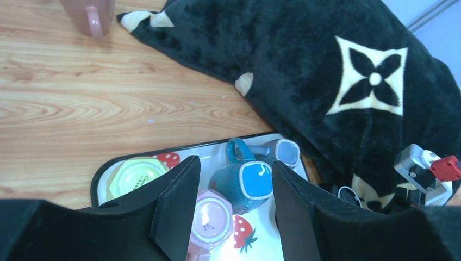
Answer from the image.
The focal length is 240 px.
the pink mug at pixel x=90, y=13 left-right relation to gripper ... left
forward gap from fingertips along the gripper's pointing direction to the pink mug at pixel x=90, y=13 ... 0.26 m
